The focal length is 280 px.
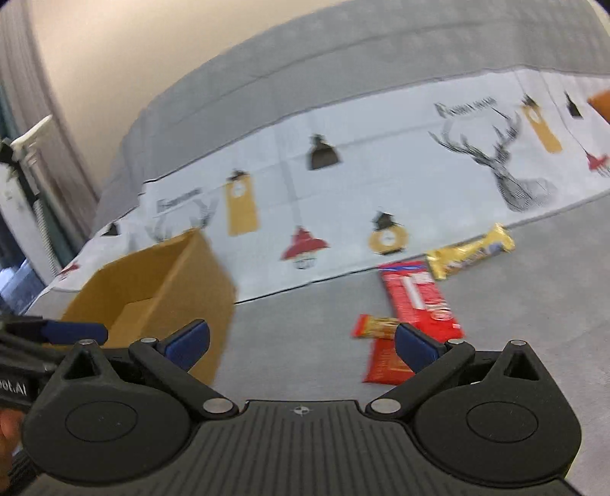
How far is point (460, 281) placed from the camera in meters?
0.31

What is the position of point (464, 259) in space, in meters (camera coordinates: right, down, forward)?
(0.204, 0.004, 0.321)

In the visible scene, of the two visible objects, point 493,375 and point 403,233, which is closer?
point 493,375

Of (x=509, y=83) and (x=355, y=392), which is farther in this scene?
(x=509, y=83)

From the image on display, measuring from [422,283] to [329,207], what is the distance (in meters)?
0.21

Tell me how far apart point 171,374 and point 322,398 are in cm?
23.1

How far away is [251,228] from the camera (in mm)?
499

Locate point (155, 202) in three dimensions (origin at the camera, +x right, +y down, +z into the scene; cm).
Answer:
(-34.0, -12.4, 58.8)

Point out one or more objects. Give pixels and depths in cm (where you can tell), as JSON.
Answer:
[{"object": "long red bar", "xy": [419, 301], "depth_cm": 29.6}, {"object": "yellow bar", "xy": [469, 252], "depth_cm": 31.9}, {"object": "open cardboard box", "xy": [152, 290]}, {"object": "small red-and-gold bar", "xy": [375, 326], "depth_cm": 30.0}, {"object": "red packet", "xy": [384, 363], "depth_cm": 26.3}]

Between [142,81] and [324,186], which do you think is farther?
[142,81]

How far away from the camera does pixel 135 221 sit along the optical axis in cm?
61.1

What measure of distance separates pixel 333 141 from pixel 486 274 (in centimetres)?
33.3

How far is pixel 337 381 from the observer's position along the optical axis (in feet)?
0.90

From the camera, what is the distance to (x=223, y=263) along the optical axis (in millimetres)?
505

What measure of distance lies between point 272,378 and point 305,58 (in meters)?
0.57

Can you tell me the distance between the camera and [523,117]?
1.211ft

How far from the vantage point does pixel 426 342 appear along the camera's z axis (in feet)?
0.33

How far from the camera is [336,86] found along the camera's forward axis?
0.47 metres
